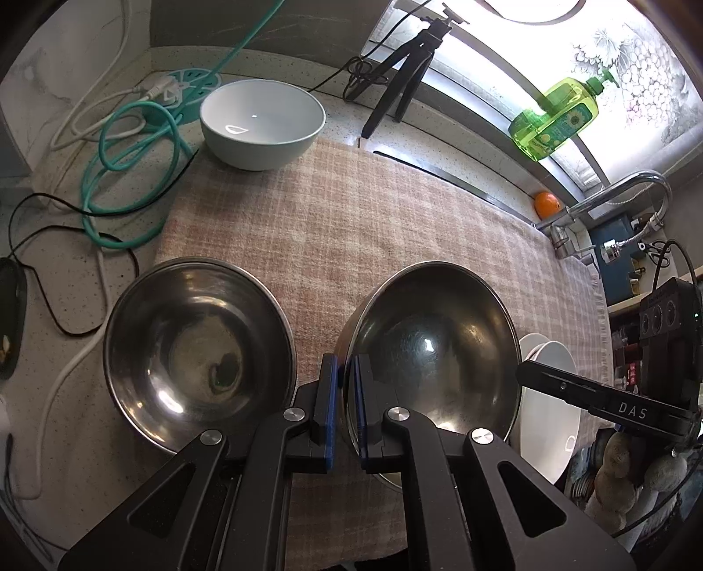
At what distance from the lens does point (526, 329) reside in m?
0.29

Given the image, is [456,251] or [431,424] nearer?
[431,424]

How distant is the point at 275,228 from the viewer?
213mm

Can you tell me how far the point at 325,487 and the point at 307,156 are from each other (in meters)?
0.30

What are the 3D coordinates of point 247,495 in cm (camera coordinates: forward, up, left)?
(4.5, -4.6, 2.2)

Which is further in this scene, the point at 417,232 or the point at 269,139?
the point at 417,232

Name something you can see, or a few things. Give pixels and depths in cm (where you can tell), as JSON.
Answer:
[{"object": "black tripod", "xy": [404, 75], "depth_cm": 25.7}, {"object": "pink checked towel", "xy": [352, 211], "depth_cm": 24.7}, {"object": "green soap bottle", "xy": [554, 119]}, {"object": "steel bowl", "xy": [431, 352], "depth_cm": 17.0}, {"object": "pale green bowl", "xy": [264, 123], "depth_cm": 20.9}, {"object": "faucet", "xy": [603, 195]}]

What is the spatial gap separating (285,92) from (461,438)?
0.954ft

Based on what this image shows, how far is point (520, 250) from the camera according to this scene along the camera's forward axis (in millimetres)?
352

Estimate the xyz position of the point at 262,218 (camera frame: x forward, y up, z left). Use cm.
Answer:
(21.2, 6.1, 6.9)

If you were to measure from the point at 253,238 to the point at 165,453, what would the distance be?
0.18m

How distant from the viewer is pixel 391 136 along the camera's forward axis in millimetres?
367

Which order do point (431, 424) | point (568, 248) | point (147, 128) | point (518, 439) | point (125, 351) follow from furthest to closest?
point (568, 248)
point (147, 128)
point (518, 439)
point (125, 351)
point (431, 424)

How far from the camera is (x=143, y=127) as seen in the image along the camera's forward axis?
8.31 inches

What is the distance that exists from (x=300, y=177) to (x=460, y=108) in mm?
342

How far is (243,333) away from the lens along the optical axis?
0.16 metres

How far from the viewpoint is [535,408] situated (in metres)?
0.25

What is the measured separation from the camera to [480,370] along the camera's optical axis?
0.569 ft
